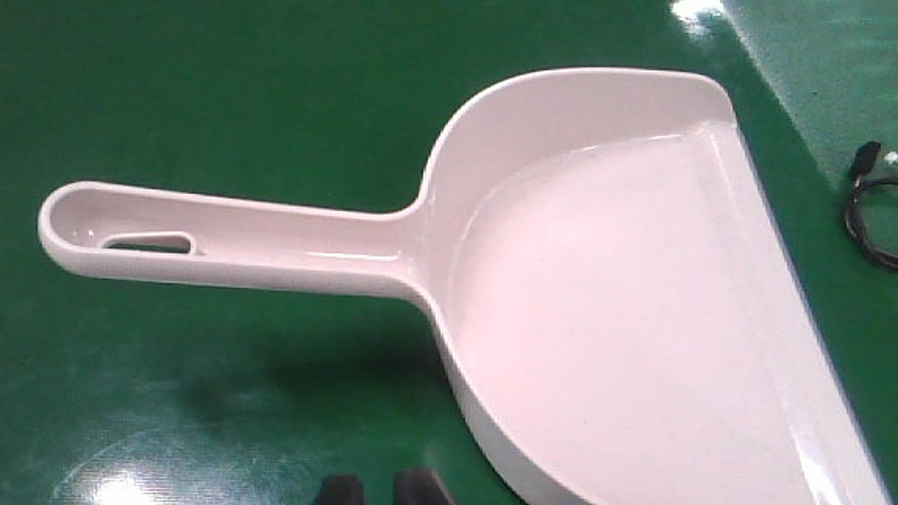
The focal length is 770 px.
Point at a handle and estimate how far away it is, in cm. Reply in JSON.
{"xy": [102, 229], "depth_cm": 25.2}
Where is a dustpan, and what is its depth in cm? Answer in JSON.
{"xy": [587, 249], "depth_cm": 34.1}
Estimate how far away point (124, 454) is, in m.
0.30
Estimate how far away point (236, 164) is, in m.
0.38
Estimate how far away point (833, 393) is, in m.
0.30
